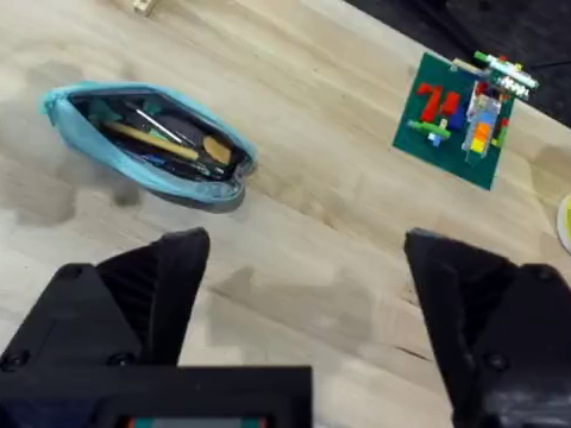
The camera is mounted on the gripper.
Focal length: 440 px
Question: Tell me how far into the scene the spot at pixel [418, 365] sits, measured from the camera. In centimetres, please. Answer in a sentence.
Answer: The camera is 55.1 cm from the spot at pixel [418, 365].

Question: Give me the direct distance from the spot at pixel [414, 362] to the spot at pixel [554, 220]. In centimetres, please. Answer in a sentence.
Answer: I get 29.9 cm.

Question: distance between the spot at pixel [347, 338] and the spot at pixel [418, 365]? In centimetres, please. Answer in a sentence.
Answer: I get 10.0 cm.

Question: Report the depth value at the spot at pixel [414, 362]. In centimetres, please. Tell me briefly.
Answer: Close to 55.1 cm.

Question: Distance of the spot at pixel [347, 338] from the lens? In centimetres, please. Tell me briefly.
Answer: Close to 54.2 cm.

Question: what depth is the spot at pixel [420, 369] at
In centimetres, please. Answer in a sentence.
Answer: The spot at pixel [420, 369] sits about 55.0 cm away.

